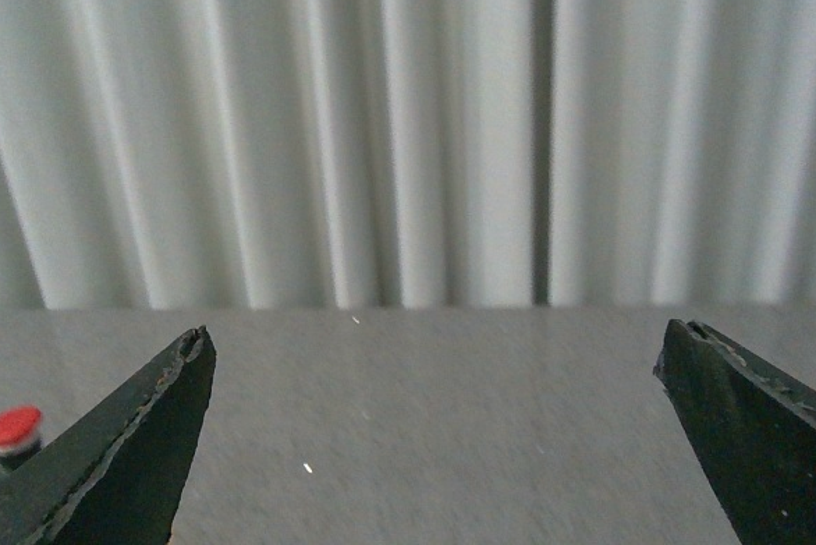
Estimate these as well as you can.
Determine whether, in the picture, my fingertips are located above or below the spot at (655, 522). above
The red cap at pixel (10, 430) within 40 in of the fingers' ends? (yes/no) yes
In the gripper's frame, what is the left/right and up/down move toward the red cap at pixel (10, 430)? 10.4 in to the left, then 10.0 in down
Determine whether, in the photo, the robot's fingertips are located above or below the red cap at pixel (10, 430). above
